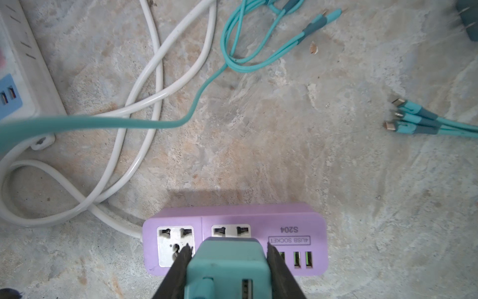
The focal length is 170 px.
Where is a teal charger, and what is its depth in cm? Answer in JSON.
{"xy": [228, 272], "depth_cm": 7.8}
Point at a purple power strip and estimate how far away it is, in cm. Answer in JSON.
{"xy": [287, 225], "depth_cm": 14.2}
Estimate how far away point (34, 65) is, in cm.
17.6
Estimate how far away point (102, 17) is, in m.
0.186
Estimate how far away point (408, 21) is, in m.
0.157
